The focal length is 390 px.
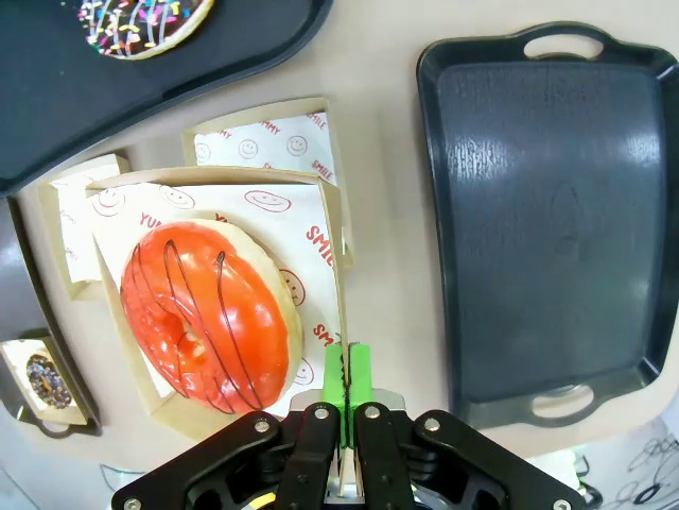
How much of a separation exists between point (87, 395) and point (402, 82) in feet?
1.810

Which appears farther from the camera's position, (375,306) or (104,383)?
(104,383)

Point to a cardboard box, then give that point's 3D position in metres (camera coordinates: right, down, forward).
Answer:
[319, 227], at (-0.009, -0.013, 0.135)

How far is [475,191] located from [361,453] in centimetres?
28.3

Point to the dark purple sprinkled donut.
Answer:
(141, 21)

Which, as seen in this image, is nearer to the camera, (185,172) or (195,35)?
(185,172)

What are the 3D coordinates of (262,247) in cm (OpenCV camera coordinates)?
(-3.0, -0.6, 14.0)

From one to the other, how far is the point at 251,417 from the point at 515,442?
0.439 metres

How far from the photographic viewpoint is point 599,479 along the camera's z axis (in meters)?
1.601

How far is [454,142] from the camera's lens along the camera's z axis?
12.17 inches

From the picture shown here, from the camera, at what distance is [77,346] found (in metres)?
0.428

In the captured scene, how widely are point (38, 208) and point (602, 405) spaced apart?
2.471 feet

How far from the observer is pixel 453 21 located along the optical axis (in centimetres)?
26.3

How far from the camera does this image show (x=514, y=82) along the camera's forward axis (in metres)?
0.286

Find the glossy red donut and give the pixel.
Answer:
(207,317)

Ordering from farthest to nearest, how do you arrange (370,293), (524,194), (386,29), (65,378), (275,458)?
1. (65,378)
2. (370,293)
3. (524,194)
4. (386,29)
5. (275,458)

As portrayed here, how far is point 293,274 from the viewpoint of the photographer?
5.61 inches

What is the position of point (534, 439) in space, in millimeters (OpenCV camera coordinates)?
(243, 224, 417)

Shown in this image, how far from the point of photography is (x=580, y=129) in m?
0.292

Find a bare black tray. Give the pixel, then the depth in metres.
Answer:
(552,213), 0.321 metres

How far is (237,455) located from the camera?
8.6 centimetres
